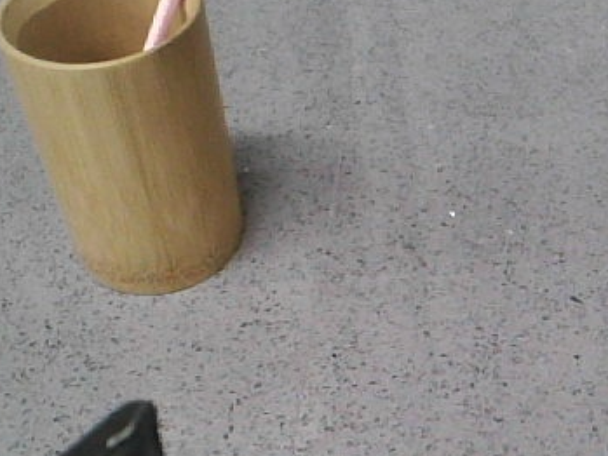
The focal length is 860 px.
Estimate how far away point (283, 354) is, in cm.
37.9
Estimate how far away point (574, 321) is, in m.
0.397
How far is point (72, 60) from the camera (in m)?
0.376
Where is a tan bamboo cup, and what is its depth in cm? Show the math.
Position in the image: (126, 131)
Endpoints: (40, 158), (217, 91)
Size in the image = √((217 − 40)² + (158 − 91)²) = 189 px
Actual size ≈ 7.5 cm
Depth = focal length × actual size ÷ size in the image = 860 × 7.5 ÷ 189 = 34.1 cm
